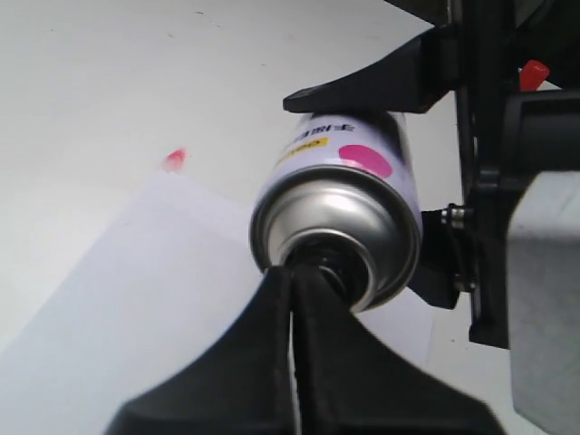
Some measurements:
Prompt: What's the camera depth reading for the spray can seen at (353, 205)?
Response: 5.2 inches.

Prompt: What's the camera depth reading for the paper seen at (135, 299)?
Response: 10.3 inches.

Prompt: Estimate the camera's range to the surface at (439, 180).
Response: 15.8 inches.

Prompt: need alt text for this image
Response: Close-up of a labelled can beside a robot's black gripper over a pale surface.

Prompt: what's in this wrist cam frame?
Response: A black gripper is by a metal-ended can with a white, pink and yellow label, above a pale surface with a white sheet on it.

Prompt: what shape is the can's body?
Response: It's a cylinder with a round, recessed metal end.

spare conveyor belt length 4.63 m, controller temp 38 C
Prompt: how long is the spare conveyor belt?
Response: 4.63 m

